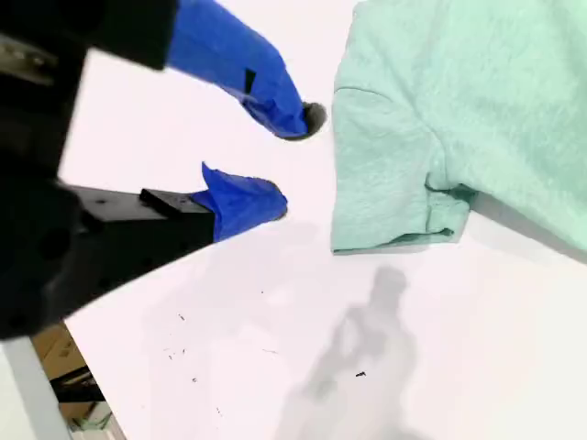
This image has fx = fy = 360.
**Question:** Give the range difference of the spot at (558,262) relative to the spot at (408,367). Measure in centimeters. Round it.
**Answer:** -2 cm

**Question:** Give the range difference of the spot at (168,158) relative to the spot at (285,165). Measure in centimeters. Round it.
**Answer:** 5 cm

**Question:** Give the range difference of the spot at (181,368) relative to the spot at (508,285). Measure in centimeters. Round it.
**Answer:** 9 cm

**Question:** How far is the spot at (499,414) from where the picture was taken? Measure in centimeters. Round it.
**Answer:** 13 cm

